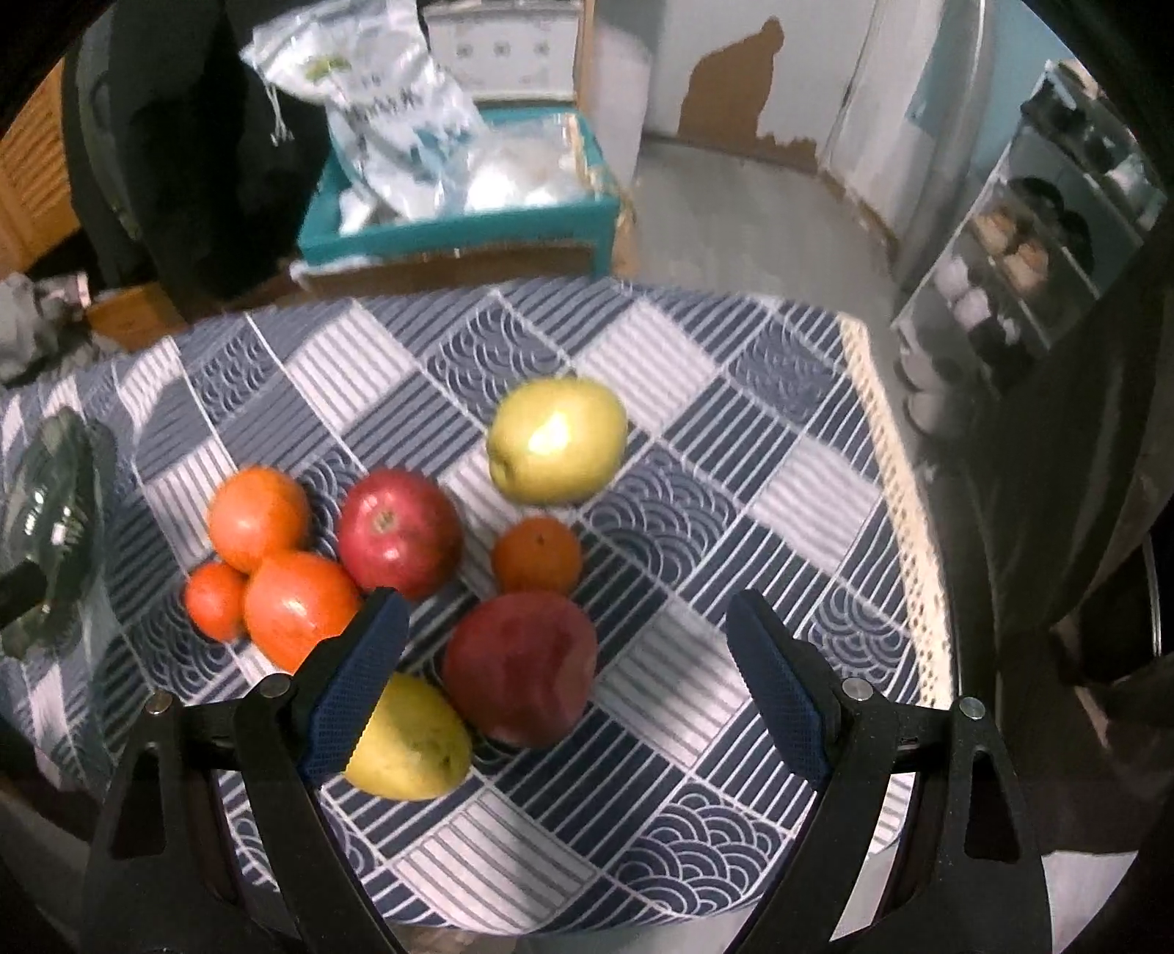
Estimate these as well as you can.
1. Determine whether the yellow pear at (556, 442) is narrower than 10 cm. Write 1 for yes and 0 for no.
1
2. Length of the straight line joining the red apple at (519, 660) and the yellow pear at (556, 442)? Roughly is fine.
11 cm
